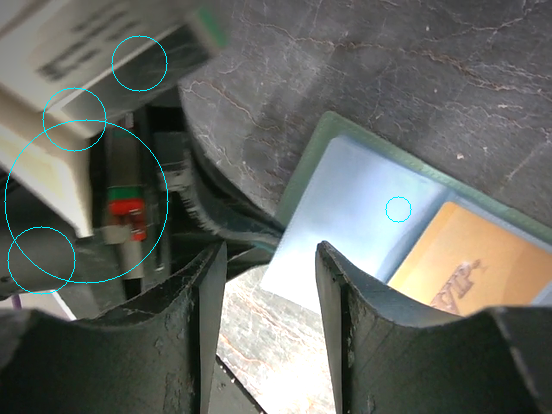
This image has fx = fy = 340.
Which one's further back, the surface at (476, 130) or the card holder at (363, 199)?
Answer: The card holder at (363, 199).
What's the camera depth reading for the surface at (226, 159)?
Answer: Approximately 22.6 centimetres.
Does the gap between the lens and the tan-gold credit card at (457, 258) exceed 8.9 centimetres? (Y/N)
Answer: Y.
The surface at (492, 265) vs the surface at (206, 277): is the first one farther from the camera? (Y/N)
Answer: Y.
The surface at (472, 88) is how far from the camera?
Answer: Approximately 15.5 centimetres.
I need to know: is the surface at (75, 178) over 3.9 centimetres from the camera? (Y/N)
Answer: Y.
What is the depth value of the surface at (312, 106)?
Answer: Approximately 19.2 centimetres.
